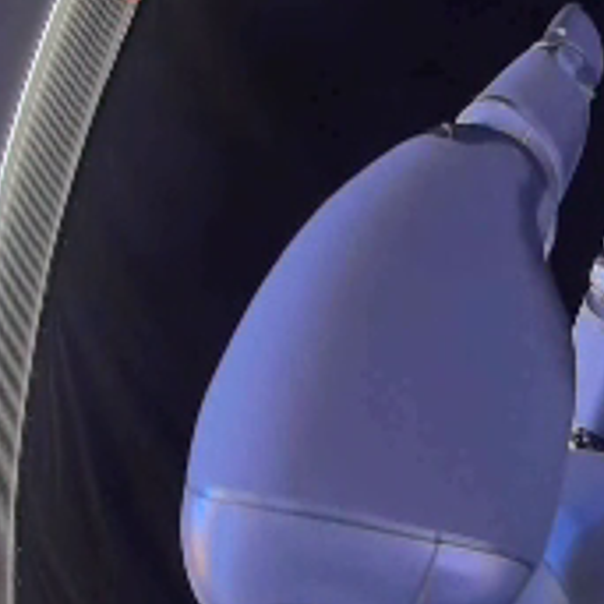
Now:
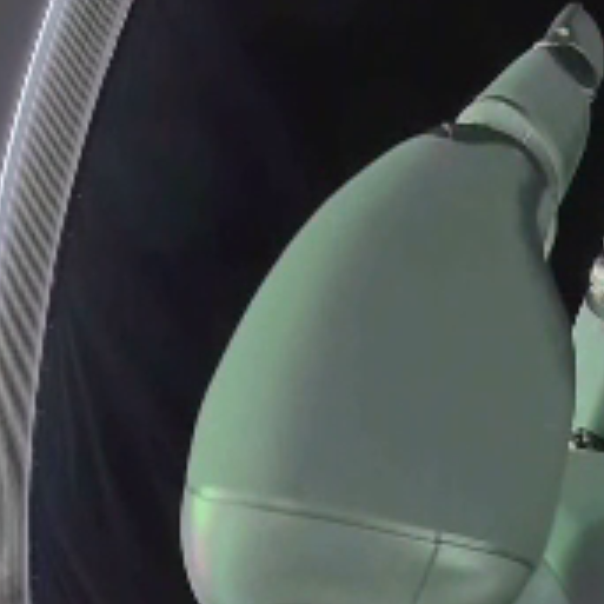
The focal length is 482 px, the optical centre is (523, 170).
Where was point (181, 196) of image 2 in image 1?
[178, 210]
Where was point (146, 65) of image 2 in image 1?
[147, 76]
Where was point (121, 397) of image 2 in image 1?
[112, 406]
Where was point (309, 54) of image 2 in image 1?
[308, 78]
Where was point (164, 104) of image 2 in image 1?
[163, 117]
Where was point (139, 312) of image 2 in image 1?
[132, 323]
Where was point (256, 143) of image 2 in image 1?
[253, 163]
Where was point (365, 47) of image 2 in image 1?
[365, 75]
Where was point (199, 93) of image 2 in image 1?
[198, 109]
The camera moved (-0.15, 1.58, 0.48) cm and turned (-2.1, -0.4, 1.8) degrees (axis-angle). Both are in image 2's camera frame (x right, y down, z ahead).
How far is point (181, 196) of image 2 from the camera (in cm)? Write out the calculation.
Same point in image 1: (178, 210)
Lens distortion: too large to triangulate
Depth by eye ≈ 81.0 cm
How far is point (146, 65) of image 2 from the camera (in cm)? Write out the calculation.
Same point in image 1: (147, 76)
Lens distortion: too large to triangulate
Depth by eye ≈ 92.6 cm
